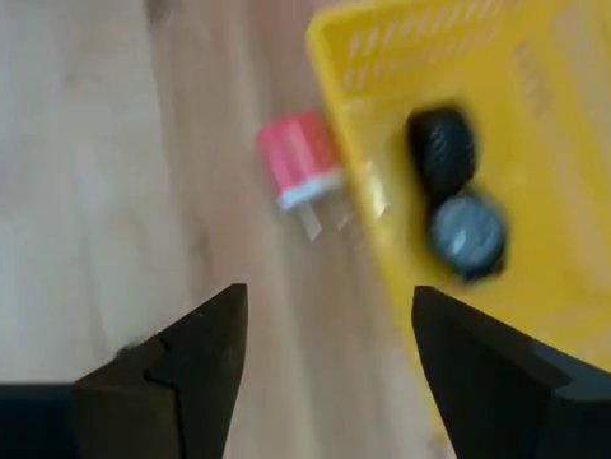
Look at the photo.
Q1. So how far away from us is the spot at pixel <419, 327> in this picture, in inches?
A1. It's roughly 4.1 inches from the lens.

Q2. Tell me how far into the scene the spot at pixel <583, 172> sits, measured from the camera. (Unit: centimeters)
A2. Roughly 18.3 centimeters from the viewpoint.

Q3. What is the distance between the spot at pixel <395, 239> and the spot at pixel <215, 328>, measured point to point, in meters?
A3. Close to 0.136 meters.

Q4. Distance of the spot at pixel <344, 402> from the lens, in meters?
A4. It's about 0.194 meters away.

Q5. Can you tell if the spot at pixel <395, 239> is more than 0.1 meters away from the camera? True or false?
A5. true

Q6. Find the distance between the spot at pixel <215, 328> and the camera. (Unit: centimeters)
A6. 7.8 centimeters.

